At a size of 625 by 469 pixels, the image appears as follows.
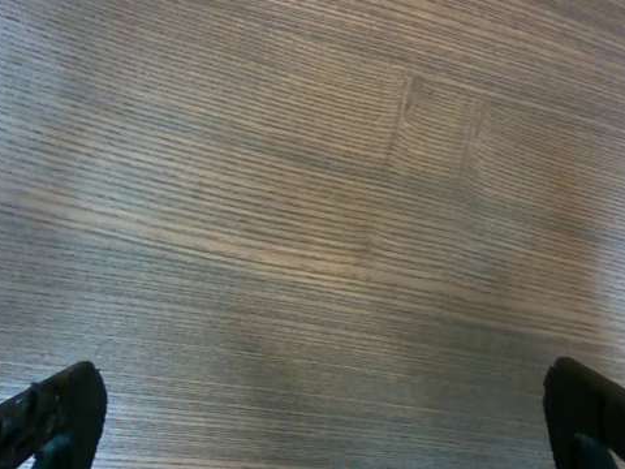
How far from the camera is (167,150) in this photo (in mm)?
172

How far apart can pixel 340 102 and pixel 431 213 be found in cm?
6.4

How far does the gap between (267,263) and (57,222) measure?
84mm

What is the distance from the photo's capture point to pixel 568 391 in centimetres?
8.3

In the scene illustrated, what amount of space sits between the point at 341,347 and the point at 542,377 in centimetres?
10.7

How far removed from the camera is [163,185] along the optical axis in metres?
0.173

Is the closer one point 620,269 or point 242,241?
point 242,241

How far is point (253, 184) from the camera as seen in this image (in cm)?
17.9

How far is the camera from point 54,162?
0.545ft

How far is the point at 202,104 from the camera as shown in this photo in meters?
0.173

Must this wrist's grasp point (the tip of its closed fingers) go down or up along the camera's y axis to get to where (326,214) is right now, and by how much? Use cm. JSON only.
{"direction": "up", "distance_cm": 4.3}

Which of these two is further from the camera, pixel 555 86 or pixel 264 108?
pixel 555 86

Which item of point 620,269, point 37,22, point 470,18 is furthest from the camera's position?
point 620,269

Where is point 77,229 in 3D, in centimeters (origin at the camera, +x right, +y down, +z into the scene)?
(-9.3, -0.2, 16.9)

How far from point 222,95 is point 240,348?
0.106m

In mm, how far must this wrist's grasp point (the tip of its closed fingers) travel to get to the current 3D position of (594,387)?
55

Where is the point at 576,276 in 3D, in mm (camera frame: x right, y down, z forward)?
(133, 21, 208)

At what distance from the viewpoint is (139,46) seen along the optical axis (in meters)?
0.168

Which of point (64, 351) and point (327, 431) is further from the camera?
point (327, 431)

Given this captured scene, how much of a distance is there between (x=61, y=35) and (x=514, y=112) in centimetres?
19.5

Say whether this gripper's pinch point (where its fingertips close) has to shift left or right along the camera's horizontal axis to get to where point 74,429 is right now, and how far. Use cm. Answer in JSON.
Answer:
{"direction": "left", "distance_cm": 4.9}

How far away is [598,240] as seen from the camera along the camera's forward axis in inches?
8.20

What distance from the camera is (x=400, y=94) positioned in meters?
0.186

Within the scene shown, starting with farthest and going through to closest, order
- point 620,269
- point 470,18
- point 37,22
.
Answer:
point 620,269 > point 470,18 > point 37,22

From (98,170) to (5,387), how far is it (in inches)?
3.67

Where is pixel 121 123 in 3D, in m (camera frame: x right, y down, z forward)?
(-0.075, -0.044, 0.169)

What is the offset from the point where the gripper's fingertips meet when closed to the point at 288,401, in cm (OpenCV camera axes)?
(-1.3, 4.1, 9.3)
